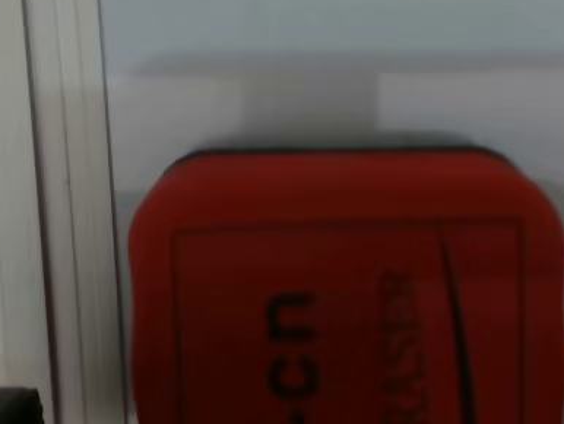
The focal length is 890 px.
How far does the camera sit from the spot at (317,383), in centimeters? 12 cm.
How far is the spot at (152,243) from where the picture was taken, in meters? 0.12 m.
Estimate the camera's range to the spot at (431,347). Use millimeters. 118 mm.
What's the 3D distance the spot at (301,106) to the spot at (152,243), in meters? 0.03 m.
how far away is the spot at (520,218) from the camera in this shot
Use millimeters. 116 mm.
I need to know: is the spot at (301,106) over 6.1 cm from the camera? Yes.
